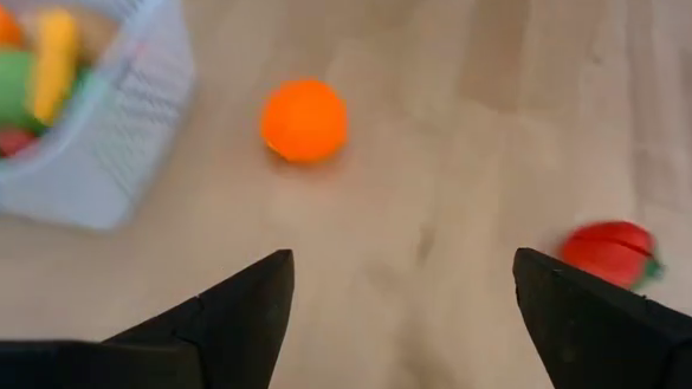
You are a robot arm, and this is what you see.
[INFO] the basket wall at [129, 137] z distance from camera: 7.4 in
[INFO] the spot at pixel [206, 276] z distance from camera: 8.3 in
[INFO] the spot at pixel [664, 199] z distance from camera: 10.4 in
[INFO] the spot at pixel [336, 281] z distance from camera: 8.5 in
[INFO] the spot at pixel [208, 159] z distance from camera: 9.5 in
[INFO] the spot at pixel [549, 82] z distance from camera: 11.9 in
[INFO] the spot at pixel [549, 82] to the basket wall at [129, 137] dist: 11.8 in
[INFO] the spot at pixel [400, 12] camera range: 12.6 in
